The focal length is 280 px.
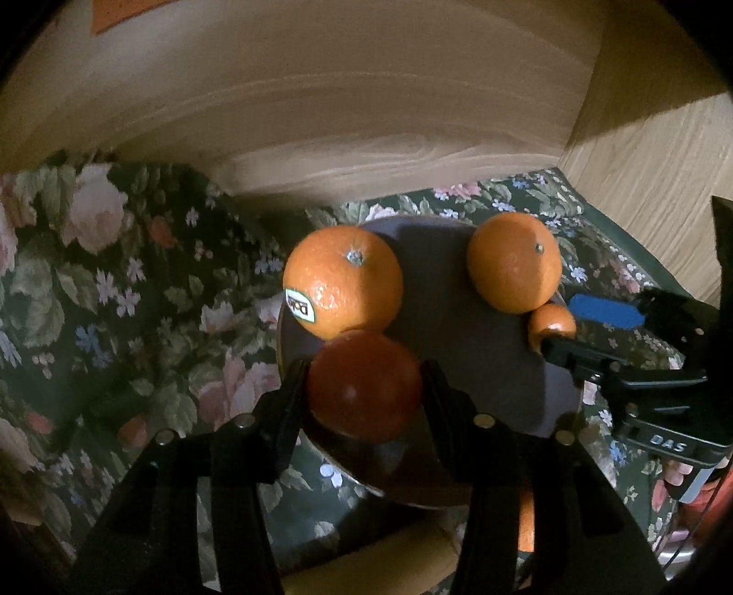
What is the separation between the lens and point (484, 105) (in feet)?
0.72

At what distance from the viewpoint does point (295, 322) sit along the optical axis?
14.7 cm

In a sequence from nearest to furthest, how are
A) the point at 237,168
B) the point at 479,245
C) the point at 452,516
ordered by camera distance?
1. the point at 452,516
2. the point at 479,245
3. the point at 237,168

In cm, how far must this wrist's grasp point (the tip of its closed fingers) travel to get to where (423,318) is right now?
5.9

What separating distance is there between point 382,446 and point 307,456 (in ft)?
0.13

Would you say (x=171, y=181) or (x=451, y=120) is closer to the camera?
(x=171, y=181)

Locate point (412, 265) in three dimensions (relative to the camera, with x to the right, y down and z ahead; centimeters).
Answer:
(3.2, -2.1, 19.2)

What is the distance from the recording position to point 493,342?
166 mm

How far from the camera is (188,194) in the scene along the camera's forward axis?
0.14 m

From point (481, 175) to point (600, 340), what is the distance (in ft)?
0.73

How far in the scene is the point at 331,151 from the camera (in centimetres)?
20.9

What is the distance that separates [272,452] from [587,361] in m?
0.15

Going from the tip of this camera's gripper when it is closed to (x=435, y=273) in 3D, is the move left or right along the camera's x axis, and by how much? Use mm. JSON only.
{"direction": "right", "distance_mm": 48}

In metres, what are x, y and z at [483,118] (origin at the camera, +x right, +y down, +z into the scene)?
(0.122, -0.184, 0.232)

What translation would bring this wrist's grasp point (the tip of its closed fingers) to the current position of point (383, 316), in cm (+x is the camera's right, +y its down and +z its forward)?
(0.8, -2.5, 0.4)

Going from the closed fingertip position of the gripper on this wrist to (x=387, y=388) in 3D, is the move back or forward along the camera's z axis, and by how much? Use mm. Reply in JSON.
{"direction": "back", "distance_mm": 40}

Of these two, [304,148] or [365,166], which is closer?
[304,148]

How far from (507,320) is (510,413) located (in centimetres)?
6.5

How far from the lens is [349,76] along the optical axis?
16.2 cm

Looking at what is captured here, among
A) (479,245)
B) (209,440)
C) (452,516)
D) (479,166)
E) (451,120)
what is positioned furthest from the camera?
(479,166)

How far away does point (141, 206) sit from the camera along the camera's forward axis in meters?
0.11

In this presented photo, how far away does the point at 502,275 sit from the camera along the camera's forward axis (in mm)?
148

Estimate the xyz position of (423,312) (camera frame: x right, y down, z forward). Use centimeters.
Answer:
(3.7, 1.1, 17.5)

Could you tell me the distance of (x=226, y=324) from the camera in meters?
0.16

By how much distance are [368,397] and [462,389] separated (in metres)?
0.08

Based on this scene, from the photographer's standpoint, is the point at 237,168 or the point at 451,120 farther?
the point at 451,120

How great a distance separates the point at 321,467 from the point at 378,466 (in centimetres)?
3.0
